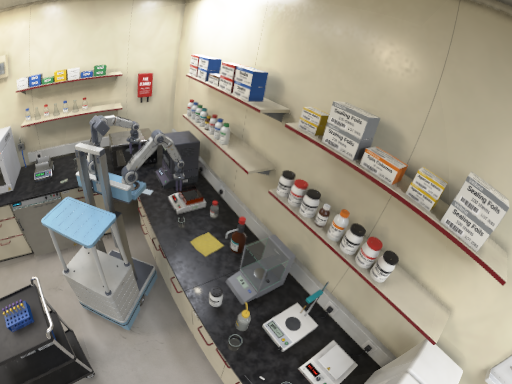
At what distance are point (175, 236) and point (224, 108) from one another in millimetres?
1091

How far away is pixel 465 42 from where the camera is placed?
21.27 inches

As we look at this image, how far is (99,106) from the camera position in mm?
2282

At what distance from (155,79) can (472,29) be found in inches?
116.39

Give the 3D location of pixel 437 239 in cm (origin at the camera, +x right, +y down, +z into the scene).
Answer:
(75.4, 19.7, 81.6)

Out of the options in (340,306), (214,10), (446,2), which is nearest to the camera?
(446,2)

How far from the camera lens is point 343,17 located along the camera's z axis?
3.014 ft

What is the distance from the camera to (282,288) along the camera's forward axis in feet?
5.08

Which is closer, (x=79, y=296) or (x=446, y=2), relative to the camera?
(x=446, y=2)

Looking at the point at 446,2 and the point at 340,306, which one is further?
the point at 340,306

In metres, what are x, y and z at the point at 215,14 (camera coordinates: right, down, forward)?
(-0.357, -1.563, 1.756)

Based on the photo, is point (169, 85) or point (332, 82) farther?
point (169, 85)

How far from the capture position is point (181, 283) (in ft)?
4.70

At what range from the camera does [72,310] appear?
5.654 ft

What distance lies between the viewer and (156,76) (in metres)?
2.54

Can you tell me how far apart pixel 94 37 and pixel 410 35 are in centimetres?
277.0

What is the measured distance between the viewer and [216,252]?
5.606ft

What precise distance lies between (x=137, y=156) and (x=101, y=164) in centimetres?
27.4

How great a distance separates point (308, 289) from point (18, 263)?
10.391 feet

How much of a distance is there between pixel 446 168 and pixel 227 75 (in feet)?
4.33

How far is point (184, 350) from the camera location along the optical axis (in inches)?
69.54

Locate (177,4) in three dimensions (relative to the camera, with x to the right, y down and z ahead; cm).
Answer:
(-89.6, -214.0, 213.8)

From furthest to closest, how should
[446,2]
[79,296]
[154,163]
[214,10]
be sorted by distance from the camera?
[154,163] > [214,10] > [79,296] > [446,2]
